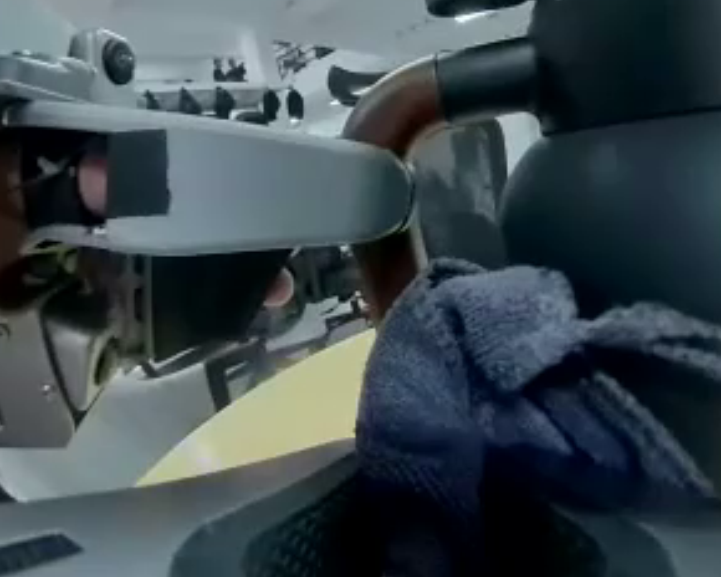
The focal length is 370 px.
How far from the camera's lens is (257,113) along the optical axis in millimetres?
2981

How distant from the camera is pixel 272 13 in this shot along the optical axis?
3.433 metres

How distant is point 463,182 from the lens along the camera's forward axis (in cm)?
93.2

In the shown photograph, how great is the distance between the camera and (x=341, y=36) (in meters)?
4.164

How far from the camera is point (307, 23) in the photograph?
3698mm

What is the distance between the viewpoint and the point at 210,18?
9.919ft

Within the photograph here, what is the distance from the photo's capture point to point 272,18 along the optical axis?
3.444 meters

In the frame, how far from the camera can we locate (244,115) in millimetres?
2954

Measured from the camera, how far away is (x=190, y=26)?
2932 mm
